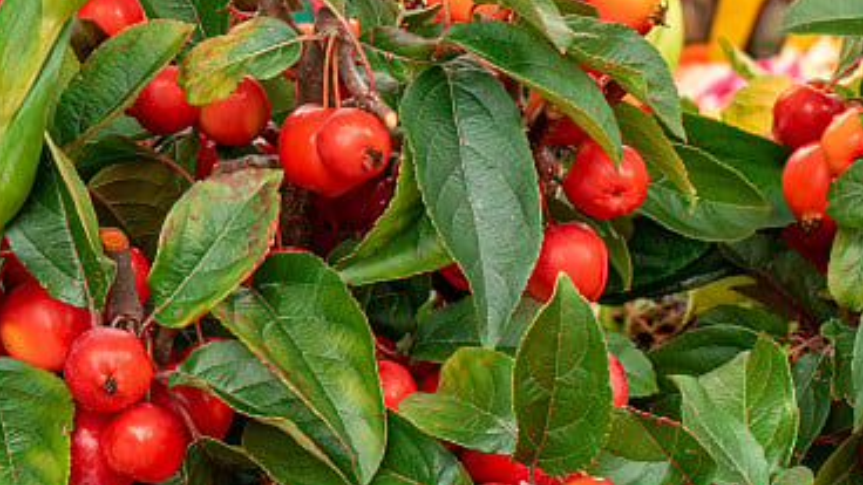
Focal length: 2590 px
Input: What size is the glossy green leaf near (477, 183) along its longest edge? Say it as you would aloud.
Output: Seventy-one millimetres
